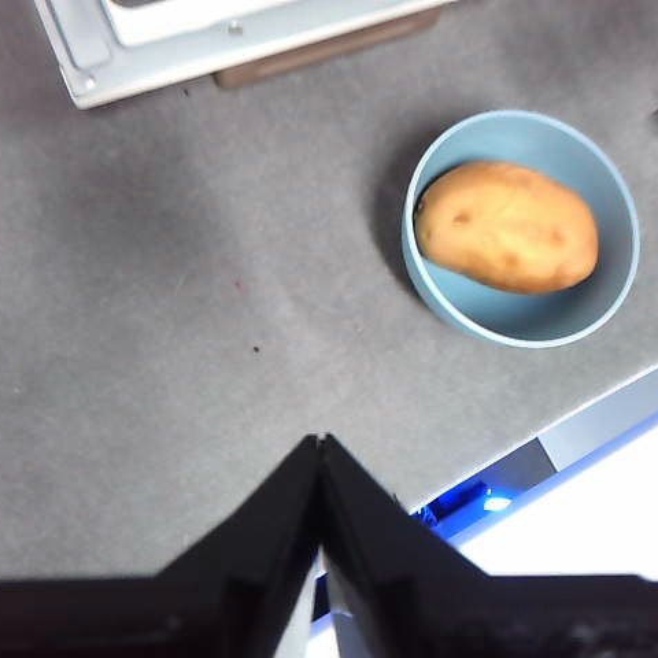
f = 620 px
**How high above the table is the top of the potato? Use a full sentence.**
The top of the potato is 5.8 centimetres above the table.

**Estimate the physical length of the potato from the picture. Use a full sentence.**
The longest side of the potato is approximately 9.2 centimetres.

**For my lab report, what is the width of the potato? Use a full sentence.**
The true width of the potato is 6.0 centimetres.

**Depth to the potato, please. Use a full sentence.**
In this image, the depth of the potato is roughly 30.2 centimetres.

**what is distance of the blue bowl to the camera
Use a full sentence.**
The photo places the blue bowl at a depth of 32.5 centimetres.

